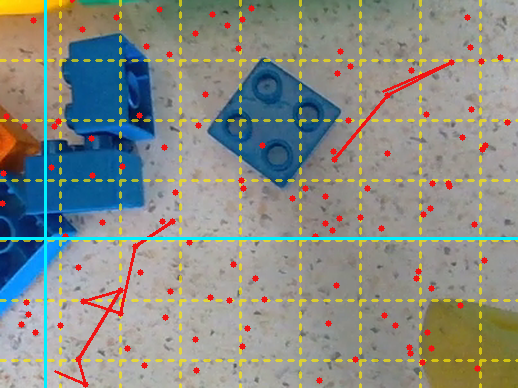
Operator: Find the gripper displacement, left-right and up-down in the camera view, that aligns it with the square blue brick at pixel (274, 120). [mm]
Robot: Right 25 mm and up 7 mm.
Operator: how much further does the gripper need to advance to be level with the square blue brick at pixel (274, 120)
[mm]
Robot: Approximately 80 mm.
